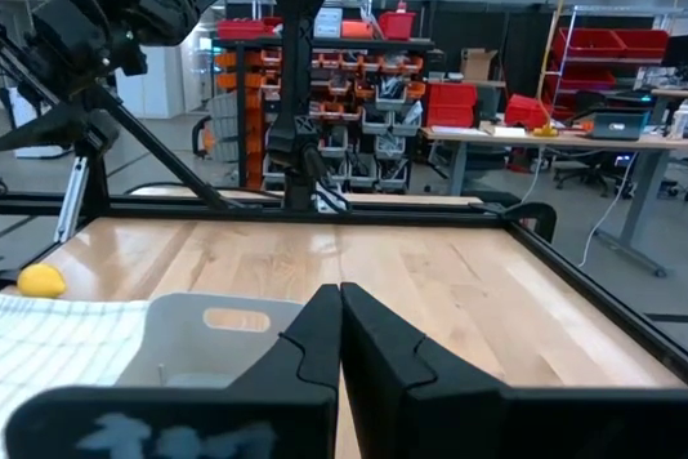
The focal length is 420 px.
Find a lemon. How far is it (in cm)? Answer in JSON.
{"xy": [41, 284], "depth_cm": 46.5}
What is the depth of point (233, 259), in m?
0.595
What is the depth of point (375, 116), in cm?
219.9
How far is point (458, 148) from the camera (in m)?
2.571
